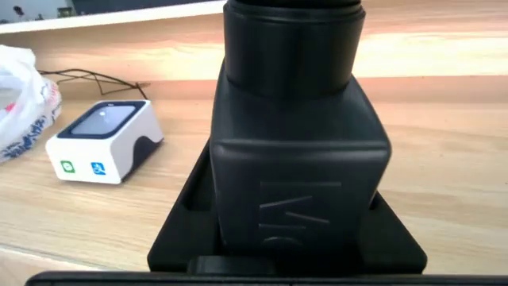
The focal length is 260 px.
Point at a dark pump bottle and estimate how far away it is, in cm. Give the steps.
Location: (300, 149)
Opposite edges: (212, 127), (382, 127)
Size in the image = 382 - 212 = 170 px
Real size: about 3.8 cm
Depth = focal length * real size / size in the image = 260 * 3.8 / 170 = 5.8 cm
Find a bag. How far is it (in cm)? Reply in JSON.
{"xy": [30, 98], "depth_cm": 44.0}
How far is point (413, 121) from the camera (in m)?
0.375
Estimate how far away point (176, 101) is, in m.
0.560
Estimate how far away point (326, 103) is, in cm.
6.3
